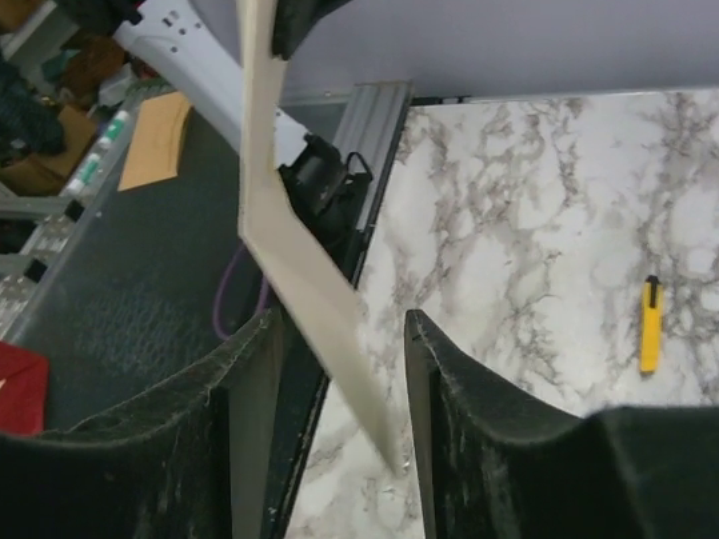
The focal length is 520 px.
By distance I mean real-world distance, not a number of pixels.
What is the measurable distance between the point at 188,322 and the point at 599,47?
2.078ft

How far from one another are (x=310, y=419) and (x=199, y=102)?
0.335 meters

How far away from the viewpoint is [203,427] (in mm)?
76

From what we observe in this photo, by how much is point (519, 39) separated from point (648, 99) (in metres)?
0.180

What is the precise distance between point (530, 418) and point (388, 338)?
502 millimetres

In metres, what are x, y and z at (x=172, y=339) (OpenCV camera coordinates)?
(-0.235, 0.088, 0.660)

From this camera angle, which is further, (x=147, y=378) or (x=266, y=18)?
(x=147, y=378)

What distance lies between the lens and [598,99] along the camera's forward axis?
0.666 meters

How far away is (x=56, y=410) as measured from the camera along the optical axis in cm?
65.8

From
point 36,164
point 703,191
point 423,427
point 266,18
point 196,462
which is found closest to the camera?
point 196,462

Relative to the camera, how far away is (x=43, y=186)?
2060 millimetres

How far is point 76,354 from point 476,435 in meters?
0.755

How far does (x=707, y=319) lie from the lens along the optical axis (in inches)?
18.94

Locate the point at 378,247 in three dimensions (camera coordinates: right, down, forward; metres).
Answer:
(0.023, -0.027, 0.644)

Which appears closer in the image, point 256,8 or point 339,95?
point 256,8

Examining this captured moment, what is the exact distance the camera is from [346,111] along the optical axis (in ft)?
2.631

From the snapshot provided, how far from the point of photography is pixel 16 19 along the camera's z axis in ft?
6.349

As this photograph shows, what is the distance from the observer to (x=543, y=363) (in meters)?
0.506

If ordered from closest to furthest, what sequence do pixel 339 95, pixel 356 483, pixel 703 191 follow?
pixel 356 483 → pixel 703 191 → pixel 339 95

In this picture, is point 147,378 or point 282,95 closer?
point 147,378

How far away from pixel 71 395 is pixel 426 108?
0.614 meters

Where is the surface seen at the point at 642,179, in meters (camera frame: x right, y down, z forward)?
(0.319, -0.102, 0.581)

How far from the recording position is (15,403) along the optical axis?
67.8cm
